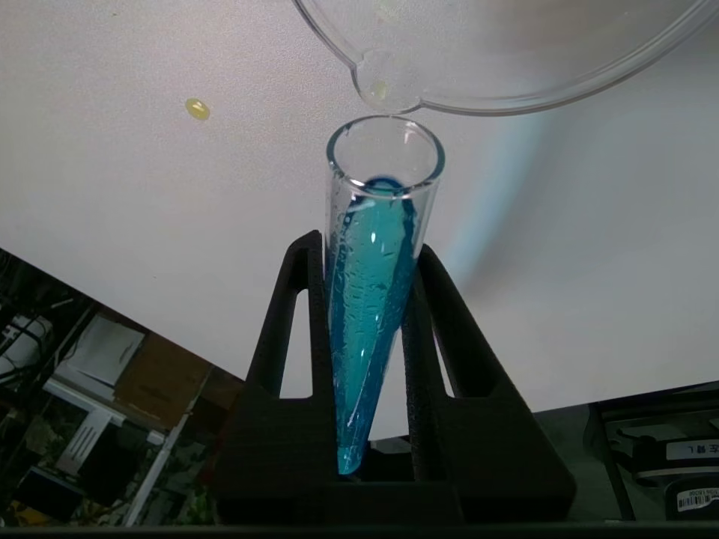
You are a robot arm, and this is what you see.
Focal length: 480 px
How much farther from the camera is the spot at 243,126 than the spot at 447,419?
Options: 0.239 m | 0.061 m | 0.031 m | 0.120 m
0.120 m
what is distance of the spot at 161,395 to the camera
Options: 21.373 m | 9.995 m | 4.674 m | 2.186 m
2.186 m
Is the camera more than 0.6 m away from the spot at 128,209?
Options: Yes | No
No
